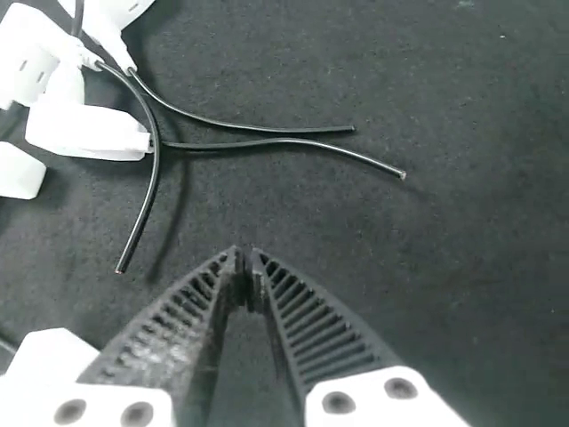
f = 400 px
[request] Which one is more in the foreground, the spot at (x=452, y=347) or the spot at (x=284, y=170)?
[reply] The spot at (x=452, y=347).
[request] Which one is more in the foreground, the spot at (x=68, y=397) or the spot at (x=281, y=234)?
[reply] The spot at (x=68, y=397).
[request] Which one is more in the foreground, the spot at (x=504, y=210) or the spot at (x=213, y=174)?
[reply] The spot at (x=504, y=210).
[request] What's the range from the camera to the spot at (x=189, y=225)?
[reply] 19.8 cm.
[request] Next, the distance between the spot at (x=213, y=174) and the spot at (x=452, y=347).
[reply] 13.2 cm.
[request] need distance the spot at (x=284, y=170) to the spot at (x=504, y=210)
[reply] 9.9 cm.
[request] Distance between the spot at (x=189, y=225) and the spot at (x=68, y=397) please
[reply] 12.6 cm.
